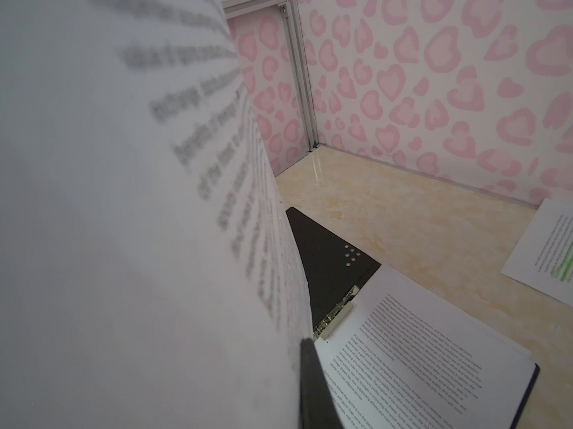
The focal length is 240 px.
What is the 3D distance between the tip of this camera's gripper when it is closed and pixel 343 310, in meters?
0.319

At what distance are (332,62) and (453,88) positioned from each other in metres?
0.319

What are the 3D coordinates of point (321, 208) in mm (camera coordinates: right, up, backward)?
(88, 14, -584)

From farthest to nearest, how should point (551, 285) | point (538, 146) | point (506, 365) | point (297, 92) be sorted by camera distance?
1. point (297, 92)
2. point (538, 146)
3. point (551, 285)
4. point (506, 365)

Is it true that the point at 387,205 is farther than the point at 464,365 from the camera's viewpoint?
Yes

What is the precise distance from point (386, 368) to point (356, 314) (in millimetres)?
78

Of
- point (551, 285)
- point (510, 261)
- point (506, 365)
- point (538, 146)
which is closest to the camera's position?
point (506, 365)

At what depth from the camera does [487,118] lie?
0.445 meters

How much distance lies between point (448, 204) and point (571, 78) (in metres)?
0.244

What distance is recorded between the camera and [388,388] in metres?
0.299

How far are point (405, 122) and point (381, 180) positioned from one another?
0.141 m

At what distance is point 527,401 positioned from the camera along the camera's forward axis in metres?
0.256

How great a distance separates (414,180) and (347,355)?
41.7 centimetres

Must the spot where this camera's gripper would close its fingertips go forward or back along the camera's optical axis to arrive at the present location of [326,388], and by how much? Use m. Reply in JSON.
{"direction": "back", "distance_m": 0.026}

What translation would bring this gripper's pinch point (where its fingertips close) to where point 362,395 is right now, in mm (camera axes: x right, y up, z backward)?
(94, -166, -207)

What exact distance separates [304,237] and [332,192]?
15.7cm

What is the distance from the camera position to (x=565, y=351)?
0.277m

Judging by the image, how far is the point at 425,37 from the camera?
459 millimetres

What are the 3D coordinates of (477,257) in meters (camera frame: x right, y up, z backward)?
(0.325, -0.069, -0.392)

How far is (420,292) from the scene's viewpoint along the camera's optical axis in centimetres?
37.5

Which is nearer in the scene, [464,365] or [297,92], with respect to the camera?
[464,365]

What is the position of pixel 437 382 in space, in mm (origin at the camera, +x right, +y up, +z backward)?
(189, -196, -289)

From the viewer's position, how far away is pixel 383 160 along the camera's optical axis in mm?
685

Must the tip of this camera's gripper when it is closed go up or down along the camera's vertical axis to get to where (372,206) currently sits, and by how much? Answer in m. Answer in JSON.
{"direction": "up", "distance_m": 0.068}

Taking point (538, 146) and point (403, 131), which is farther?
point (403, 131)

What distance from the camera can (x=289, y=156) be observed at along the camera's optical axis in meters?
0.852

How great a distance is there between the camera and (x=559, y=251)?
1.188ft
